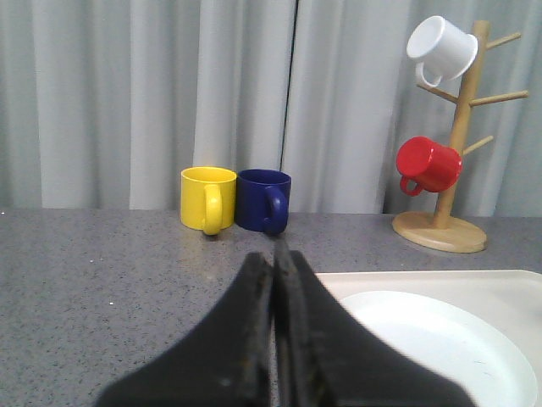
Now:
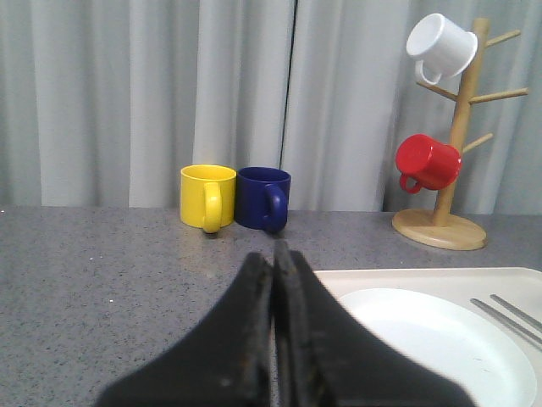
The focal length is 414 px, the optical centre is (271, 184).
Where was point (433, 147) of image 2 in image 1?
[433, 150]
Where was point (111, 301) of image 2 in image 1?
[111, 303]
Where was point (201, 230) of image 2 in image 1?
[201, 232]
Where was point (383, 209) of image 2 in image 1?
[383, 212]
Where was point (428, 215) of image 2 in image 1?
[428, 218]
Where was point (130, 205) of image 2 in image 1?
[131, 207]
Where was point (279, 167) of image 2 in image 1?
[279, 169]
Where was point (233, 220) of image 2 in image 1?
[233, 222]
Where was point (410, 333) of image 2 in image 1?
[411, 336]
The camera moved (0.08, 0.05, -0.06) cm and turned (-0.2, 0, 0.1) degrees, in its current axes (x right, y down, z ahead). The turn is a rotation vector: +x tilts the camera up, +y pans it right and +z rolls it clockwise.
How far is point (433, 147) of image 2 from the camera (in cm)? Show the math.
In image 1: (433, 150)
Lens distortion: small
Without the rotation = (433, 150) rotated by (0.2, 0, -0.1) degrees = (433, 148)
Shift in y = 148 − 147 = 1 px, too small to triangulate
Depth by eye ≈ 60.2 cm
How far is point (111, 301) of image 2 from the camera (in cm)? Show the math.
In image 1: (111, 303)
Lens distortion: small
Without the rotation = (111, 303) rotated by (0.2, 0, -0.1) degrees = (111, 302)
Shift in y = 302 − 301 = 1 px, too small to triangulate
Depth by eye ≈ 44.4 cm
